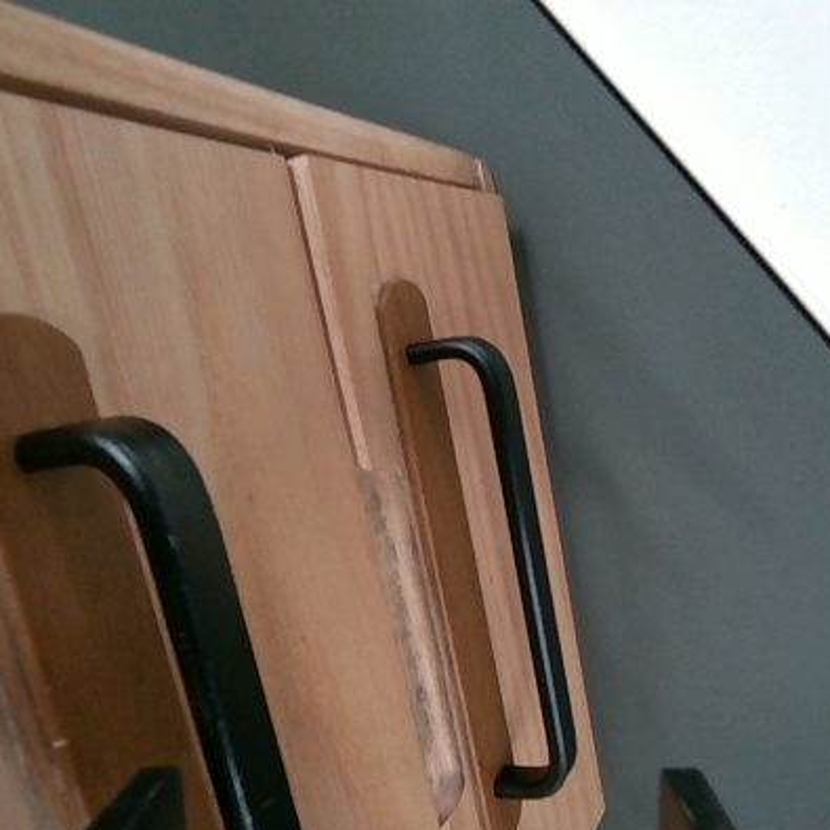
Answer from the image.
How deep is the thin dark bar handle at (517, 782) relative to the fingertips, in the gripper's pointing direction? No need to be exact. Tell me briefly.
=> Still 137 mm.
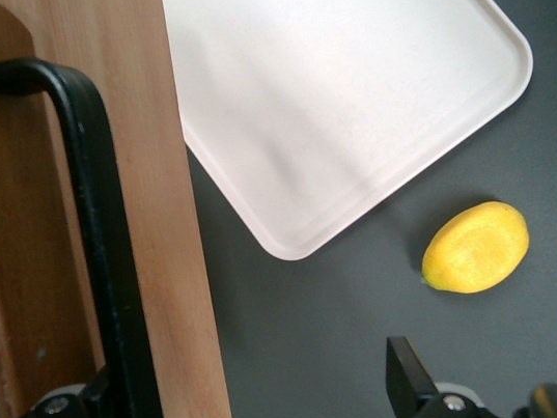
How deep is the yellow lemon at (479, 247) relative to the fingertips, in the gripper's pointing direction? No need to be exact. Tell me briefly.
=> Still 138 mm.
